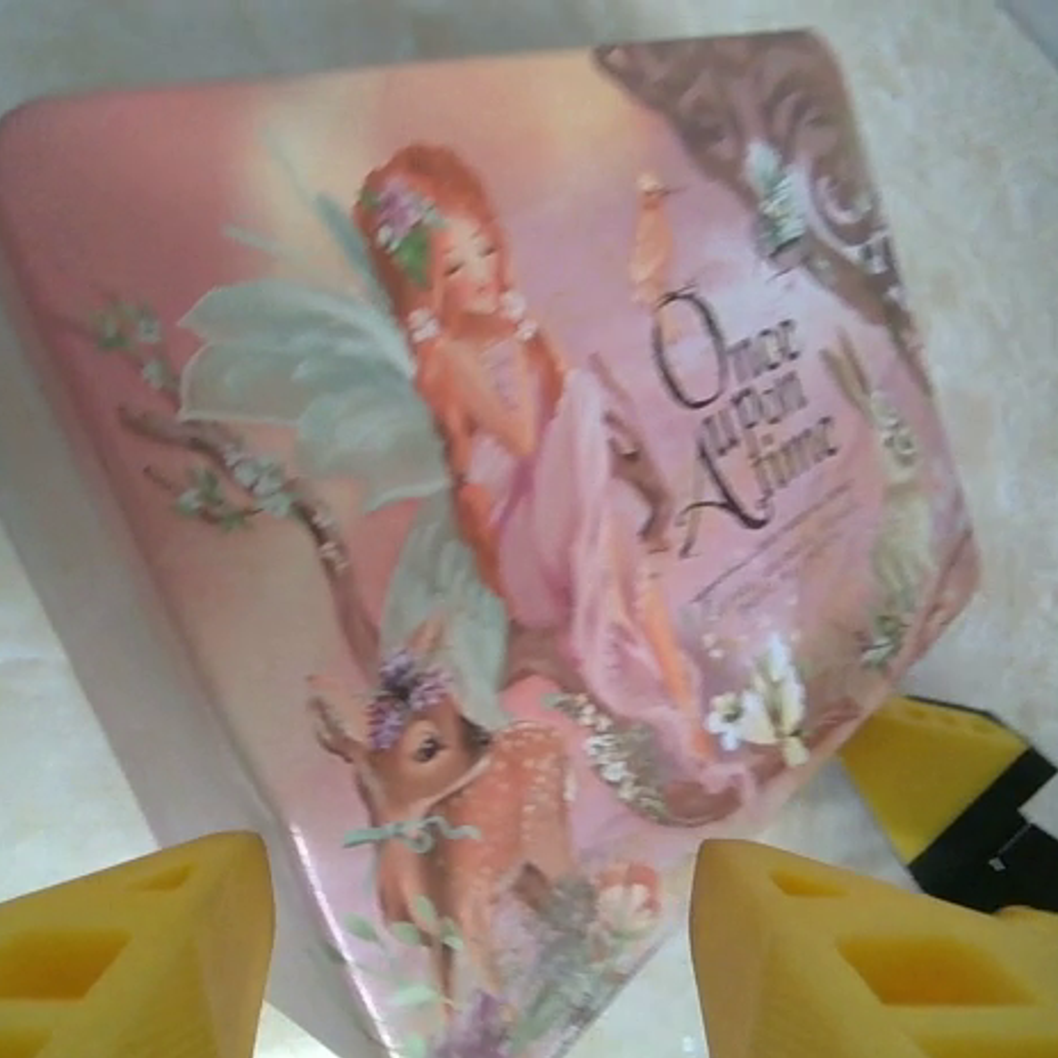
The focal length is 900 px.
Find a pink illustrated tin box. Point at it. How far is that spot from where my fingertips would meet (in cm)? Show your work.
Where the fingertips would meet: pixel (482, 882), depth ≈ 9.4 cm
Pink illustrated tin box: pixel (452, 432), depth ≈ 16.1 cm
Forward = object depth - fingertip depth = 16.1 - 9.4 = 6.7 cm
Right of the fingertips ≈ -0.5 cm
Down from the fingertips ≈ -5.6 cm
Straight-line distance = √(forward² + right² + down²) = √(6.7² + (-0.5)² + (-5.6)²) = 8.7 cm
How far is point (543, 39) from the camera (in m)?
0.307
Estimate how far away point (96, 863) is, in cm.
19.8
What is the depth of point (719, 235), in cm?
21.7
